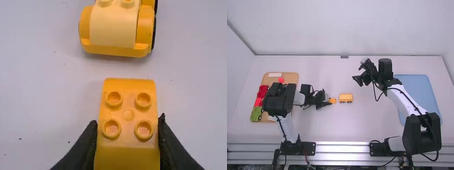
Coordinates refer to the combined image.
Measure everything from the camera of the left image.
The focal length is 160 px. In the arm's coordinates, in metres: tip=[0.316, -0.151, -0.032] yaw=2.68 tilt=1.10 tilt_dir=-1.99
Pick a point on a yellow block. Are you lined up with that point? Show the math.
Yellow block: at (129, 114)
Where the gripper would land if lowered straight down: (127, 130)
Error right in the picture ~ 0.002 m
Error up in the picture ~ 0.004 m
Picture right, in the arm's axes = (cos(yaw), sin(yaw)) = (cos(2.68), sin(2.68)) = (-0.895, 0.445)
Picture up, in the arm's axes = (-sin(yaw), cos(yaw)) = (-0.445, -0.895)
Move = error right * picture right + error up * picture up = 0.002 * (-0.895, 0.445) + 0.004 * (-0.445, -0.895) = (-0.004, -0.003) m
Goal = tip + move = (0.316, -0.151) + (-0.004, -0.003) = (0.312, -0.154) m
Length of the move = sqrt((-0.004)**2 + (-0.003)**2) = 0.005 m
Lined up (within 0.02 m)? 0.005 < 0.02, so yes
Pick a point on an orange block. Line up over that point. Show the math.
Orange block: at (129, 101)
Where the gripper would land if lowered straight down: (127, 130)
Error right in the picture ~ 0.002 m
Error up in the picture ~ 0.012 m
Picture right, in the arm's axes = (cos(yaw), sin(yaw)) = (cos(2.68), sin(2.68)) = (-0.895, 0.445)
Picture up, in the arm's axes = (-sin(yaw), cos(yaw)) = (-0.445, -0.895)
Move = error right * picture right + error up * picture up = 0.002 * (-0.895, 0.445) + 0.012 * (-0.445, -0.895) = (-0.007, -0.010) m
Goal = tip + move = (0.316, -0.151) + (-0.007, -0.010) = (0.309, -0.161) m
Length of the move = sqrt((-0.007)**2 + (-0.010)**2) = 0.012 m
Lined up before moving (within 0.02 m)? 0.012 < 0.02, so yes
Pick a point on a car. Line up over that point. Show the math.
Car: at (113, 25)
Where the gripper would land if lowered straight down: (127, 130)
Error right in the picture ~ -0.007 m
Error up in the picture ~ 0.060 m
Picture right, in the arm's axes = (cos(yaw), sin(yaw)) = (cos(2.68), sin(2.68)) = (-0.895, 0.445)
Picture up, in the arm's axes = (-sin(yaw), cos(yaw)) = (-0.445, -0.895)
Move = error right * picture right + error up * picture up = -0.007 * (-0.895, 0.445) + 0.060 * (-0.445, -0.895) = (-0.020, -0.057) m
Goal = tip + move = (0.316, -0.151) + (-0.020, -0.057) = (0.296, -0.208) m
Length of the move = sqrt((-0.020)**2 + (-0.057)**2) = 0.060 m
Lined up before moving (within 0.02 m)? 0.060 >= 0.02, so no
